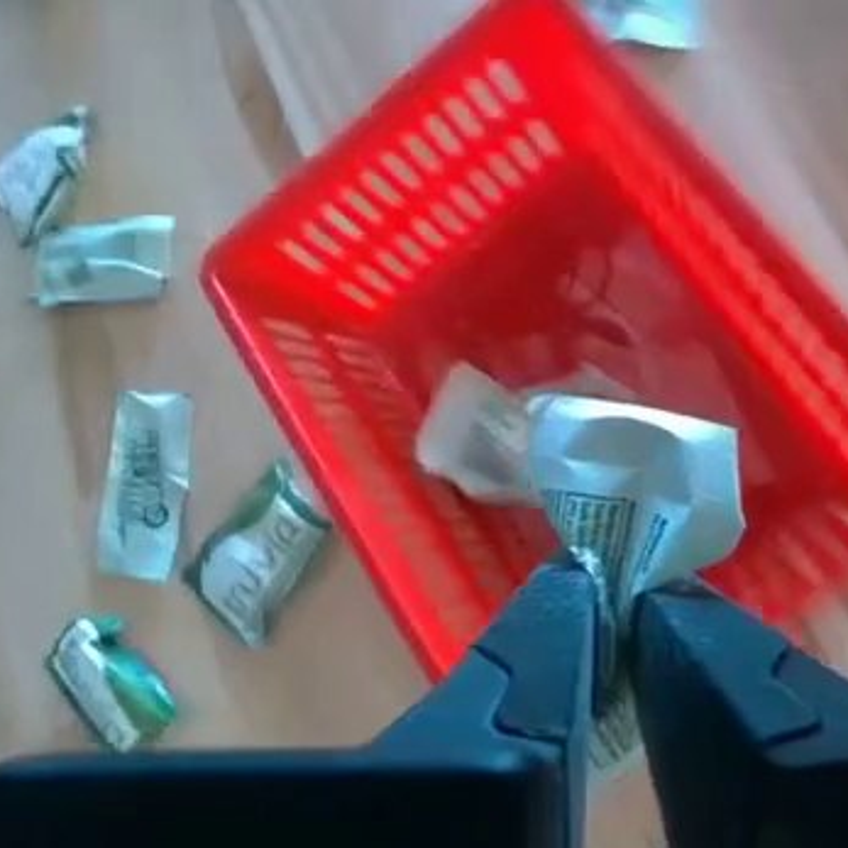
**If you push the white packet at 106,257 sideways from its left side, as seen from the camera, does it move away from the gripper or toward the gripper?
(1) away from the gripper
(2) toward the gripper**
2

**Which direction of camera yaw, right or left, would take the cream packet at 145,480 farther from the middle of the image?
(1) left
(2) right**
2

